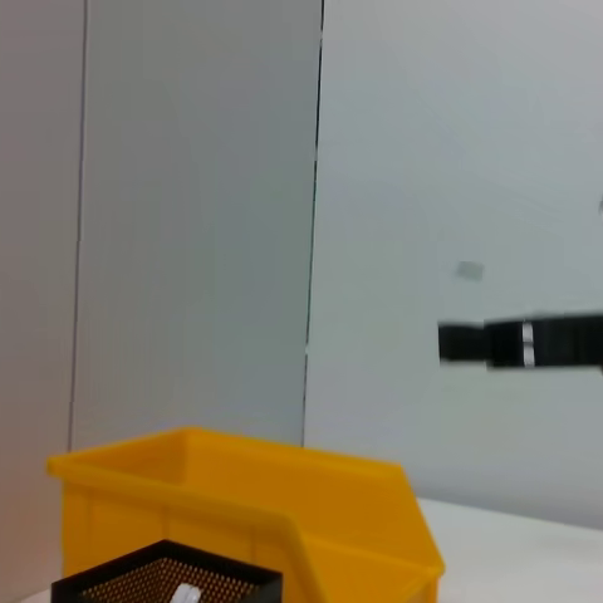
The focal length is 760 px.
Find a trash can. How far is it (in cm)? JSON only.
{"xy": [298, 496], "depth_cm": 55.0}
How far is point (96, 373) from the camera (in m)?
0.62
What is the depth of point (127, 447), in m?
0.54
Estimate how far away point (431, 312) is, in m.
0.91
